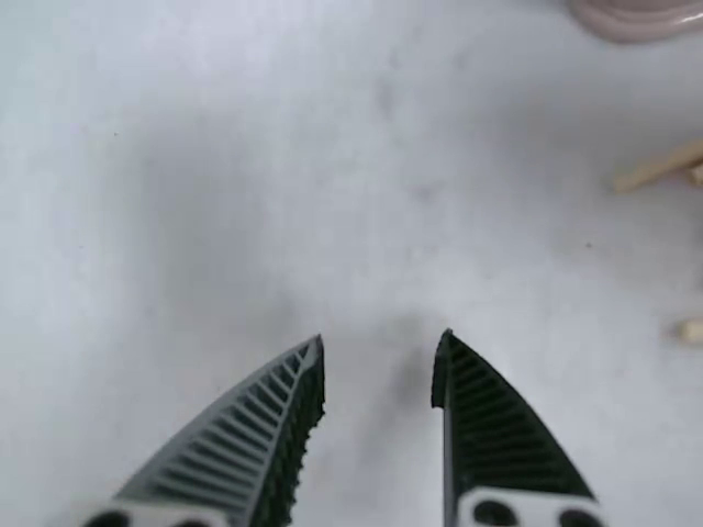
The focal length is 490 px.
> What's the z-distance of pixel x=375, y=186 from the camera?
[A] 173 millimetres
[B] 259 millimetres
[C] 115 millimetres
A
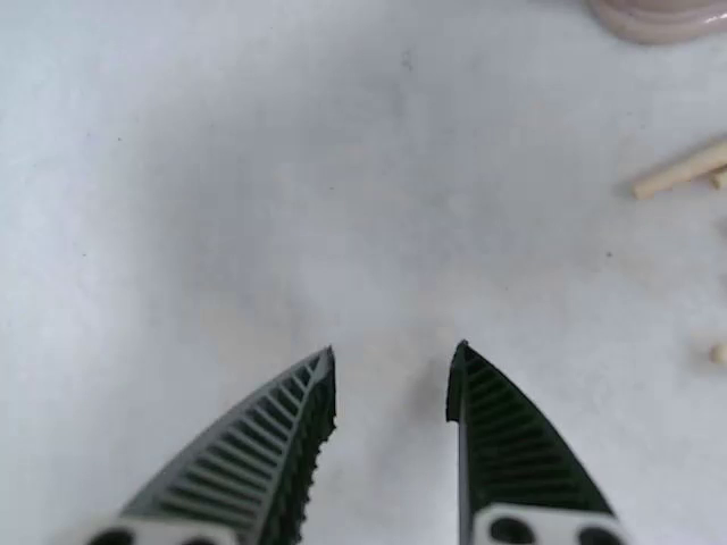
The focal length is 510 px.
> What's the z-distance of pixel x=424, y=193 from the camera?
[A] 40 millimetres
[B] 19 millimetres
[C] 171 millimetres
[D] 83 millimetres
C
